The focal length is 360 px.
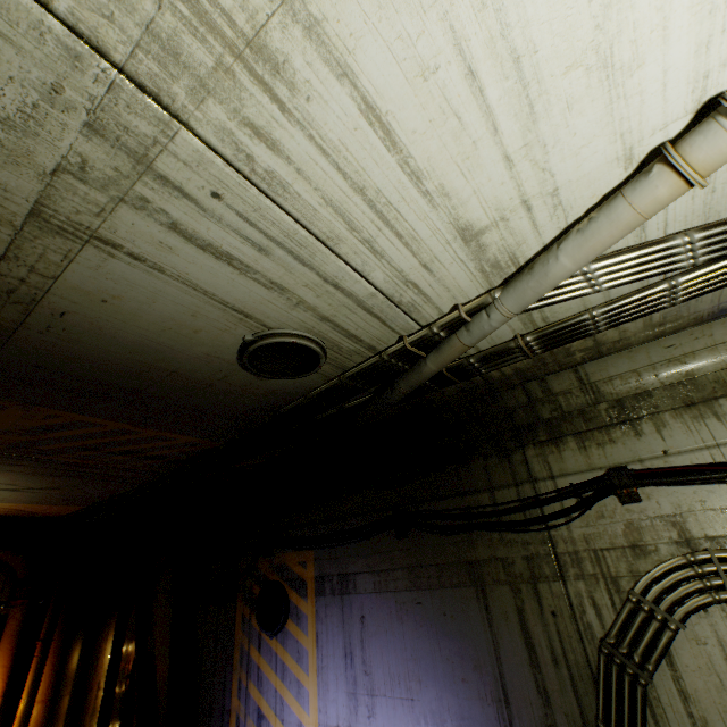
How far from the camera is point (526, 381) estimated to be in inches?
187

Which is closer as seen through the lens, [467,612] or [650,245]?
[650,245]

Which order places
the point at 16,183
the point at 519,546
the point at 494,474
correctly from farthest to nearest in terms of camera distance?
the point at 494,474 > the point at 519,546 > the point at 16,183

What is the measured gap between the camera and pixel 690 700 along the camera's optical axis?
3.33m

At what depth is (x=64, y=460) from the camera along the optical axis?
5.73 m

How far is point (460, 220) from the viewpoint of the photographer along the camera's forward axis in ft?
7.77

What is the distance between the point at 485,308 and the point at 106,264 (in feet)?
9.07

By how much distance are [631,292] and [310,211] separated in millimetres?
2918

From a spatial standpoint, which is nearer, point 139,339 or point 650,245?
point 650,245

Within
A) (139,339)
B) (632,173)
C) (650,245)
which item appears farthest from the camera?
(139,339)

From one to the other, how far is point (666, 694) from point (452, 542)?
238cm

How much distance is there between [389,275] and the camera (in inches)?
108

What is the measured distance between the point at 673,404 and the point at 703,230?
2.43 metres

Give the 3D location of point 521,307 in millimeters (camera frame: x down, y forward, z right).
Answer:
(-433, 2799, 1220)

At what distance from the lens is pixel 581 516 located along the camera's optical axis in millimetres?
4281

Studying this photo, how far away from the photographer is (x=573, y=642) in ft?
13.0

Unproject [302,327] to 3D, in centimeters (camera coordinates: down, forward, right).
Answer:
(-32, 323, -54)

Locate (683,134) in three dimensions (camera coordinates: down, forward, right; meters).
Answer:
(-1.26, 2.00, 1.76)

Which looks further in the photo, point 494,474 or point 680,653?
point 494,474

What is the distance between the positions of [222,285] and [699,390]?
502 centimetres

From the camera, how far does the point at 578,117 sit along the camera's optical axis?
1.86 metres

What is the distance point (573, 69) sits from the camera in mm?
1674

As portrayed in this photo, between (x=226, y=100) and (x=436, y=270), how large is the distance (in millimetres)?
1691
